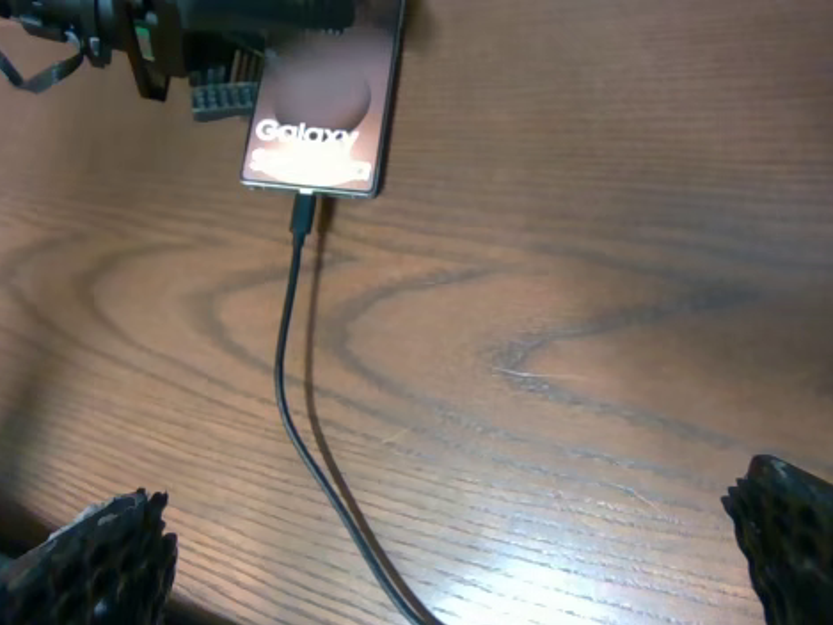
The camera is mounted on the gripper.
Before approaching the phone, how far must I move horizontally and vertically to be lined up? Left: 6.6 cm, then up: 3.1 cm
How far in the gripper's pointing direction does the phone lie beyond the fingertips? Roughly 27.5 cm
